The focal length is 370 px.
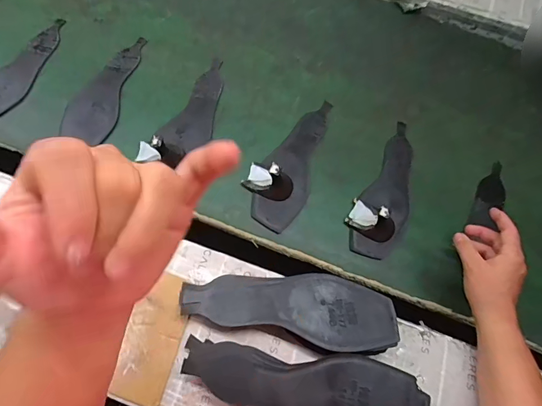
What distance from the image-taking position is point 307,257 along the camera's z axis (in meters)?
0.522

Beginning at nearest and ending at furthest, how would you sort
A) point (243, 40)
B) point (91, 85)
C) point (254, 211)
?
1. point (254, 211)
2. point (91, 85)
3. point (243, 40)

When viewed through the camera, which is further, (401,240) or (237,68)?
(237,68)

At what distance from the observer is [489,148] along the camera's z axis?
2.172 feet

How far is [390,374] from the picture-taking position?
396mm

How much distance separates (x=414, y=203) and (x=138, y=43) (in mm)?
520

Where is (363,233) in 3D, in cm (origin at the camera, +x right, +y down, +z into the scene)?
(13.2, 4.4, 54.1)

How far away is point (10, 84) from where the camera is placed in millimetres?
570

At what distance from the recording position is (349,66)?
0.660m

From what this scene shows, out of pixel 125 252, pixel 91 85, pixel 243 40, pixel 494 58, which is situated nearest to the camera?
pixel 125 252

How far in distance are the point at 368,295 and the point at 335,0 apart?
22.08 inches

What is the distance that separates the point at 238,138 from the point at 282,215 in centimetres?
14.5

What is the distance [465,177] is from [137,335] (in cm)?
53.6

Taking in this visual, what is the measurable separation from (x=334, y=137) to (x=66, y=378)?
495mm

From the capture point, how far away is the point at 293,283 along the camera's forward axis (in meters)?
0.440

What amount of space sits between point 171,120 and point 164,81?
76mm

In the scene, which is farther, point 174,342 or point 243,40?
point 243,40

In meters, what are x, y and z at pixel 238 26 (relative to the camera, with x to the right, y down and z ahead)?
(-0.057, -0.312, 0.662)

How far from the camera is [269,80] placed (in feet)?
2.072

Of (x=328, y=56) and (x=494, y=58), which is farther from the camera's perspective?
(x=494, y=58)

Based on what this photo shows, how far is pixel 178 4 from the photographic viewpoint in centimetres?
68.1

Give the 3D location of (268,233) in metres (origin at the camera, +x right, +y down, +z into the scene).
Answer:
(-0.004, 0.043, 0.526)

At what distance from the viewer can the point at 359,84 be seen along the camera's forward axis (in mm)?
654
